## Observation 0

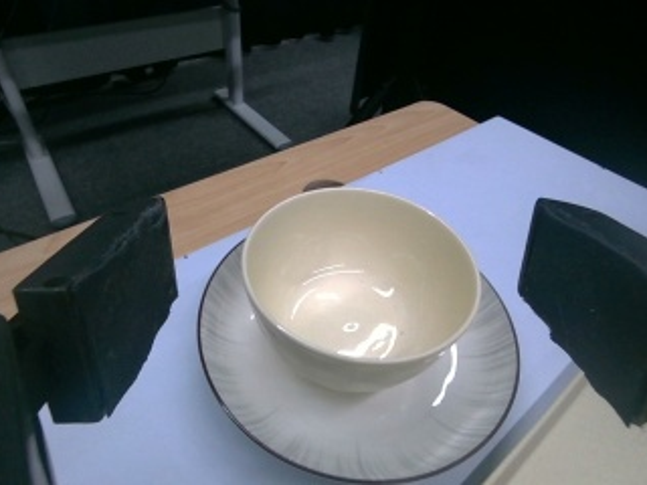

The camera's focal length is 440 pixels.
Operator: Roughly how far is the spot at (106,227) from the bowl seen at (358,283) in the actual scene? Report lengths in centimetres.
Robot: 21.7 centimeters
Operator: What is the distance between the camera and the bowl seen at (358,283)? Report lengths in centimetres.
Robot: 28.7 centimeters
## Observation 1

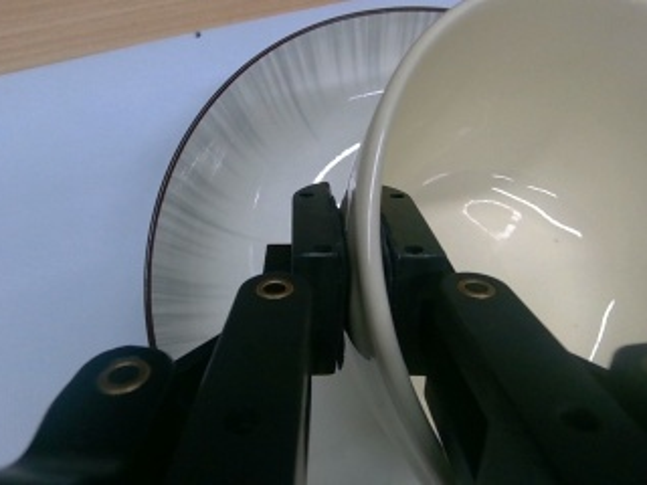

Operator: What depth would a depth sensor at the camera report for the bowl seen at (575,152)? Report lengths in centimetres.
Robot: 12.7 centimeters
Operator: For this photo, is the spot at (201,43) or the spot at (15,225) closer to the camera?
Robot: the spot at (15,225)
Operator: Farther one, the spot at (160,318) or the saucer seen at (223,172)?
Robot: the saucer seen at (223,172)
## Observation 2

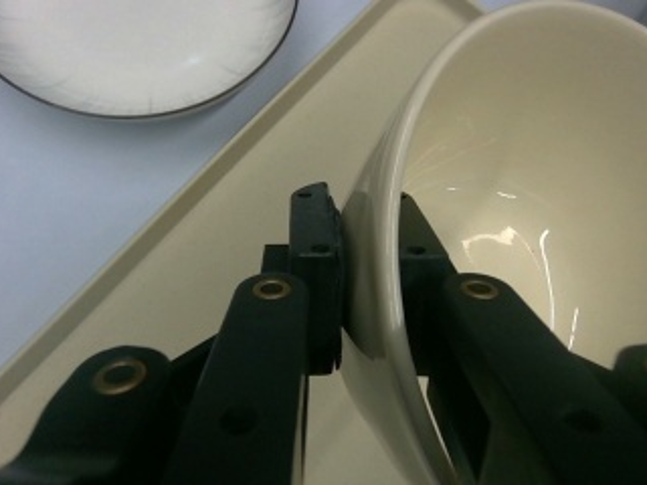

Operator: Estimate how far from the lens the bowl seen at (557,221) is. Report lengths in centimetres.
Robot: 13.7 centimeters
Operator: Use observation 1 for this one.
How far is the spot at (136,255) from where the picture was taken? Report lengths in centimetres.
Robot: 14.7 centimeters
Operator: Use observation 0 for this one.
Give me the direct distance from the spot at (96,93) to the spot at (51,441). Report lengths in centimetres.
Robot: 192.2 centimeters
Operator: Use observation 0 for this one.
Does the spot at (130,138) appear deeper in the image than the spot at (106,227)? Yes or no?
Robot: yes
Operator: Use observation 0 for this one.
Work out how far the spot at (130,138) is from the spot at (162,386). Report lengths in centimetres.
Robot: 154.9 centimeters
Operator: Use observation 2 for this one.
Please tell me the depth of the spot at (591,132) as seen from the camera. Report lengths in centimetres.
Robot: 11.8 centimeters
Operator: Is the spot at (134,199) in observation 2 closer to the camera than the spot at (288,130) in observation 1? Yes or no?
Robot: no
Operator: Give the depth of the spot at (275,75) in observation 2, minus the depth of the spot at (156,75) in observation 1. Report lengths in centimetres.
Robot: 9.6 centimeters
